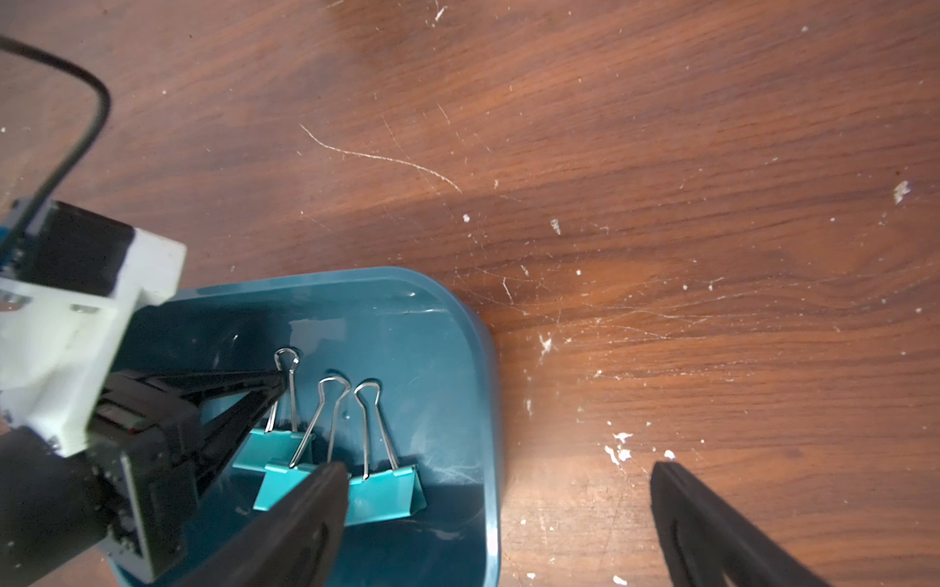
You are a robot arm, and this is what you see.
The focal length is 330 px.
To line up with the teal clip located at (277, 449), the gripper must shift left.
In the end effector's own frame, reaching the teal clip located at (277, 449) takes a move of 15.0 cm to the left, 11.1 cm down and 10.3 cm forward.
